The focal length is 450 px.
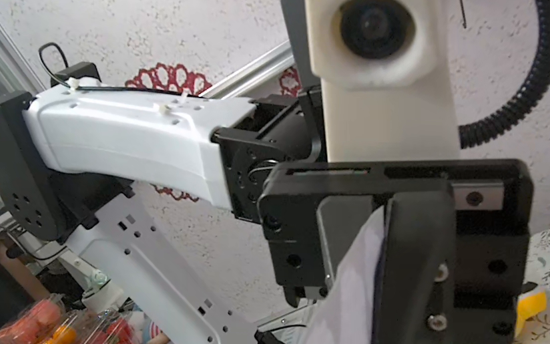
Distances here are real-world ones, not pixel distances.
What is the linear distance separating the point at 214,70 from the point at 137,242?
1.131 ft

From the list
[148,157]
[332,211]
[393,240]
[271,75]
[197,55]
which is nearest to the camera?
[393,240]

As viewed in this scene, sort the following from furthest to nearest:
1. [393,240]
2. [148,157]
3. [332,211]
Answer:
[148,157]
[332,211]
[393,240]

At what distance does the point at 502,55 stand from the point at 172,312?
0.520m

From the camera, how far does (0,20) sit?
75.7cm

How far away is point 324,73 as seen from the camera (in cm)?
12.4

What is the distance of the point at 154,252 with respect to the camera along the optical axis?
42.9 centimetres

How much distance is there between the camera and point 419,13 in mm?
107

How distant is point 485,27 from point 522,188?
1.712 feet

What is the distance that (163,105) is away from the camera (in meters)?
0.314

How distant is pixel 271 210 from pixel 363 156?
0.038m

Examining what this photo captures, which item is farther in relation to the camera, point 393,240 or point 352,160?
point 352,160

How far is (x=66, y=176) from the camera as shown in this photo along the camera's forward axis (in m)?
0.396

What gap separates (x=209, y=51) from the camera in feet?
2.279

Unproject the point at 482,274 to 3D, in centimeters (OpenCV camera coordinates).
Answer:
(7.6, 3.5, 15.3)

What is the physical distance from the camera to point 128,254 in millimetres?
414

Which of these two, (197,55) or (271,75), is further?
(197,55)

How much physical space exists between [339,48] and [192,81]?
2.033 ft

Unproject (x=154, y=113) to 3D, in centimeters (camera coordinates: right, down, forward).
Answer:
(-7.6, -3.3, 31.4)

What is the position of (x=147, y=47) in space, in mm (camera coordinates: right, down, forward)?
(-180, -165, 715)

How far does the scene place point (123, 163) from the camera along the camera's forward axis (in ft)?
1.094

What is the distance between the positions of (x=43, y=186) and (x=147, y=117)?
0.126m

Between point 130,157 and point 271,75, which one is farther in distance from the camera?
point 271,75
